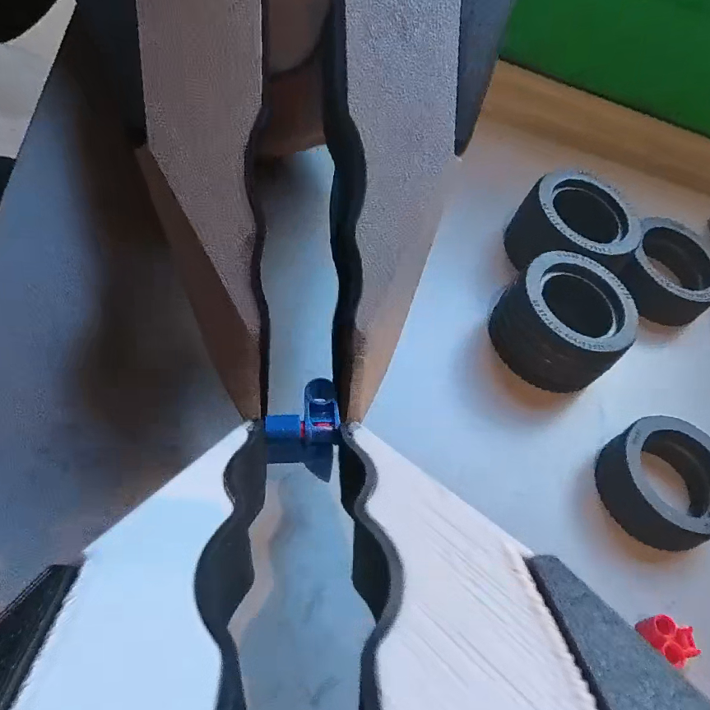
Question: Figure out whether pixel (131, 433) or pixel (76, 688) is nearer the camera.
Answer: pixel (76, 688)

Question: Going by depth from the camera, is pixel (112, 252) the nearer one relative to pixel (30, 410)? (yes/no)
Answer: No

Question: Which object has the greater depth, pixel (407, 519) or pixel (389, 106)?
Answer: pixel (389, 106)

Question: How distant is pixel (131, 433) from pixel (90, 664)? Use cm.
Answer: 10.9

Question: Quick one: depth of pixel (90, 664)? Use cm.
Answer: 7.0

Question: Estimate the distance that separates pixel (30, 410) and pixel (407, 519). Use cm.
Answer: 11.6

